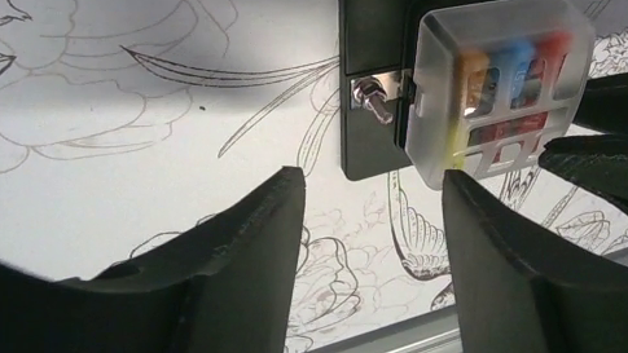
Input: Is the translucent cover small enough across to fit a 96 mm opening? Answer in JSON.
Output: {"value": true}
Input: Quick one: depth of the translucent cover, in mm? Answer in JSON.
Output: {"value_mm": 146}
